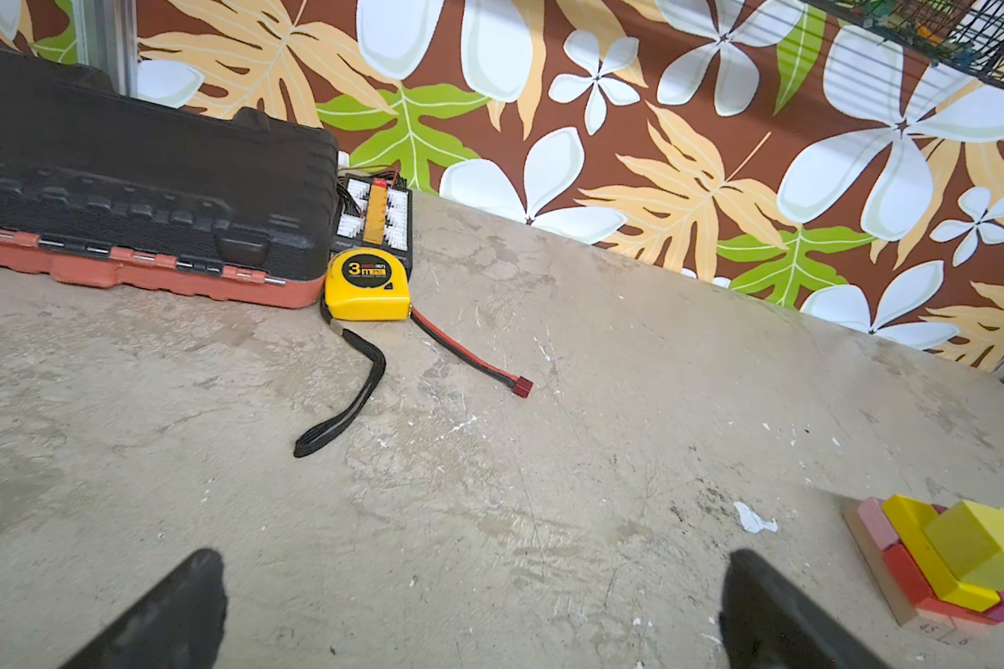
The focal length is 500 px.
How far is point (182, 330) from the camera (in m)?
0.30
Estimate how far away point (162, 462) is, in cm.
23.6
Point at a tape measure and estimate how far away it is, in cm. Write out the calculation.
Location: (368, 292)
Opposite edges: (326, 284), (408, 284)
Span in the image = 408 - 326 = 82 px
True span ≈ 5.6 cm
Depth = focal length × true span / span in the image = 500 × 5.6 / 82 = 34.1 cm
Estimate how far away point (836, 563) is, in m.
0.32
